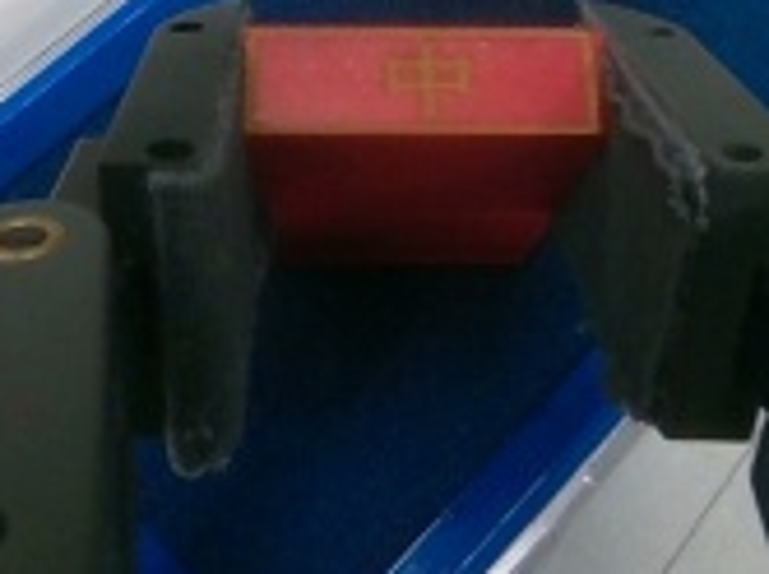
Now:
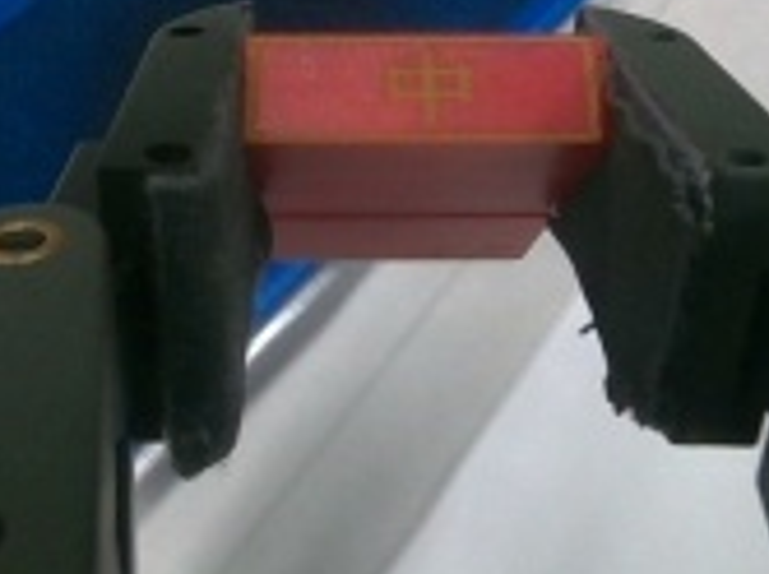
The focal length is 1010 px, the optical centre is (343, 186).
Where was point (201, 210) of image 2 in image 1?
on the gripper
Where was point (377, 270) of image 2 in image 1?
[629, 456]
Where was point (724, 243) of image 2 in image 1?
on the gripper
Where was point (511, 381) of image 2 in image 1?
out of view
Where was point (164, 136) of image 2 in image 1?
on the gripper
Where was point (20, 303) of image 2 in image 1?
on the gripper
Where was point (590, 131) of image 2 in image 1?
on the gripper
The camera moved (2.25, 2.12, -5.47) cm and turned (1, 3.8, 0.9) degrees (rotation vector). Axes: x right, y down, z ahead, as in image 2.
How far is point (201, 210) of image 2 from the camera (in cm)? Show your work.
Same point in image 1: it moves with the camera, so can't triangulate
Estimated depth ~ 7.2 cm
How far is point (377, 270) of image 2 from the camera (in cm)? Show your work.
Same point in image 1: (629, 456)
Lens distortion: small
With the camera's turn undone = (629, 456) rotated by (-1, -3.8, -0.9) degrees = (563, 466)
Parallax in y = 466 - 270 = 196 px
Pixels from centre = 466 - 186 = 280 px
Depth = (focal length * move down - pixels from centre * move ahead) / parallax = (1010 * 2.12 - 280 * (-5.47)) / 196 = (2141.2 - (-1531.6)) / 196 = 3672.8 / 196 = 18.7 cm
